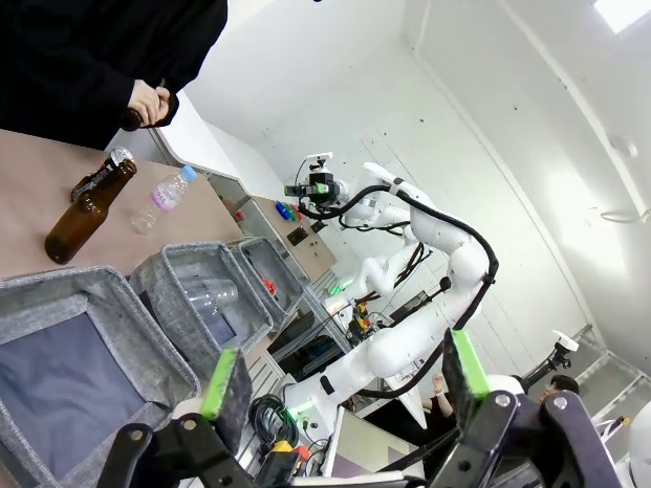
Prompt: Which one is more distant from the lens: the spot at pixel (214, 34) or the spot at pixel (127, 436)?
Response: the spot at pixel (214, 34)

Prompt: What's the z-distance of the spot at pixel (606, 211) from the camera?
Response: 2036mm

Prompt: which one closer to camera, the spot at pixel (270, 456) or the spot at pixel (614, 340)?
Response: the spot at pixel (270, 456)

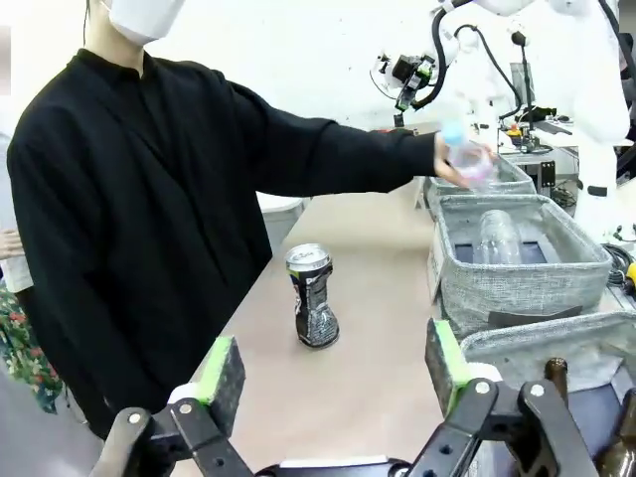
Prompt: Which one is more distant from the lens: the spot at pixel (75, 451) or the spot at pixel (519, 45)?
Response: the spot at pixel (519, 45)

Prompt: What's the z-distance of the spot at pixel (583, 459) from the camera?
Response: 61mm

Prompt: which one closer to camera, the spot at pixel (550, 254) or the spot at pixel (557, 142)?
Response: the spot at pixel (550, 254)

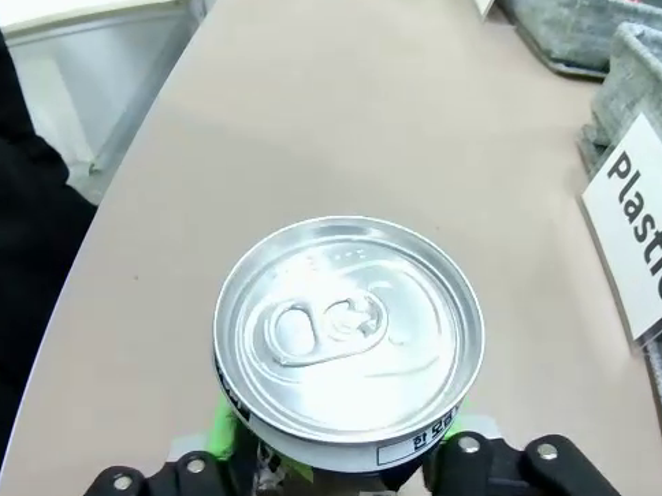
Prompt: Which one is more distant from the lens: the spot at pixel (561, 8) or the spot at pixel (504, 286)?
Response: the spot at pixel (561, 8)

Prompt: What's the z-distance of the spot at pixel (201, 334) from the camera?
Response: 244mm

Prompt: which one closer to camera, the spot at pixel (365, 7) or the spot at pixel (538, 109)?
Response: the spot at pixel (538, 109)

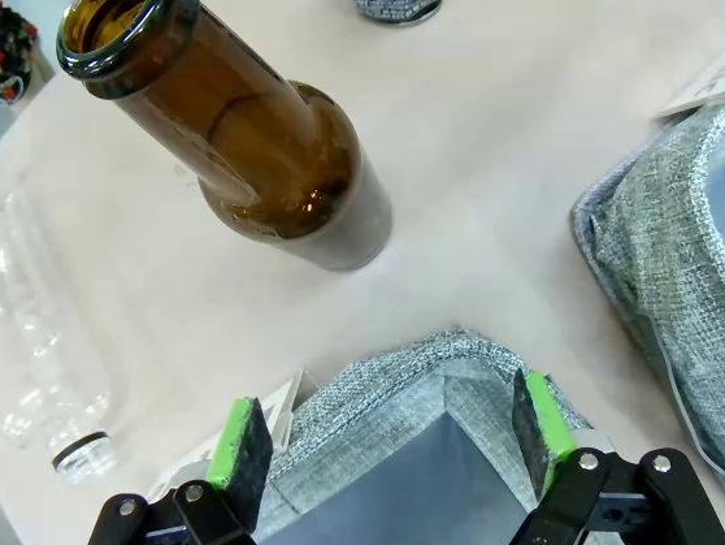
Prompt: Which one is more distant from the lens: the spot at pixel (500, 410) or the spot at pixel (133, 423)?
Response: the spot at pixel (133, 423)

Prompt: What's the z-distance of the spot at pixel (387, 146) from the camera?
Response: 253mm

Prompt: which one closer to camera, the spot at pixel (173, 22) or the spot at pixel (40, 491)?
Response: the spot at pixel (173, 22)

